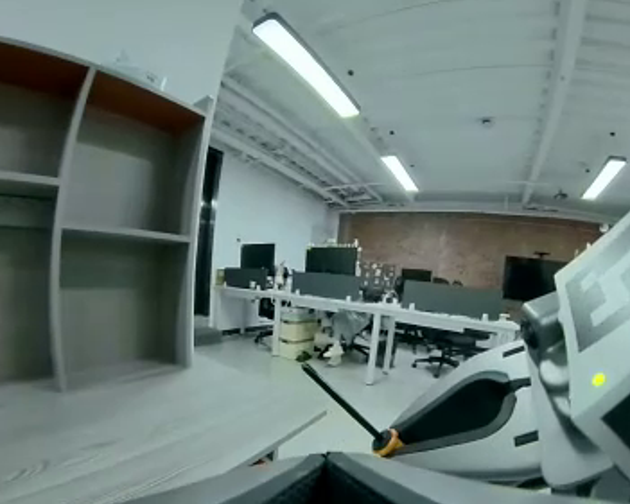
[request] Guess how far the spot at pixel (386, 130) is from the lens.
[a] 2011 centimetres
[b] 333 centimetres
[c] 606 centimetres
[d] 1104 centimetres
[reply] b
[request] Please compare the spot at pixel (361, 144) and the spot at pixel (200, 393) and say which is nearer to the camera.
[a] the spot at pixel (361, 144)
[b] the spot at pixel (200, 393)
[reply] b
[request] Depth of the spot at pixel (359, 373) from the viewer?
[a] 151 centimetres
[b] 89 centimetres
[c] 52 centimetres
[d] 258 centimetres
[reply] d
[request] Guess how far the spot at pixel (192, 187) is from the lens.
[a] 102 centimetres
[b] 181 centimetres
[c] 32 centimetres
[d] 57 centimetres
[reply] d
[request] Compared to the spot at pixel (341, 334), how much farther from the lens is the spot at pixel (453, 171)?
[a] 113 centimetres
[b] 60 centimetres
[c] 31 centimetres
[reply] a
